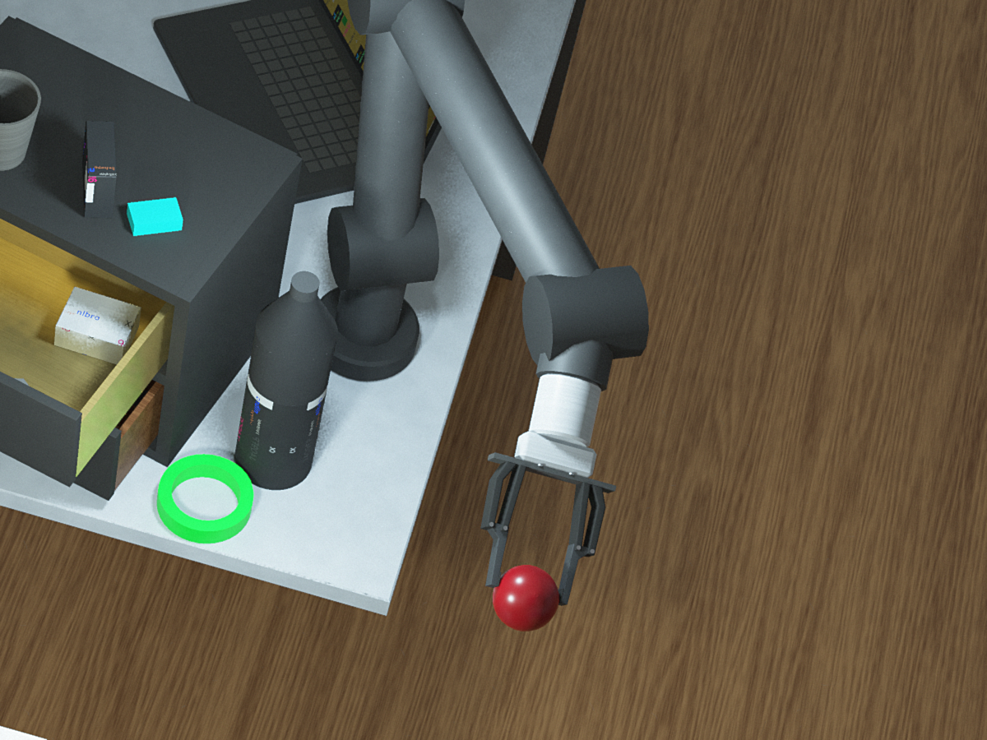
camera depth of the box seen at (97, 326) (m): 3.24
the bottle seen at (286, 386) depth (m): 3.23
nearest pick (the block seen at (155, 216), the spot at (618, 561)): block seen at (155, 216)
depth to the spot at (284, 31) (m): 3.81
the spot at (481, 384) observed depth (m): 4.47
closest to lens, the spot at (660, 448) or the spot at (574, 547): spot at (574, 547)
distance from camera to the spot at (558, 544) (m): 4.31
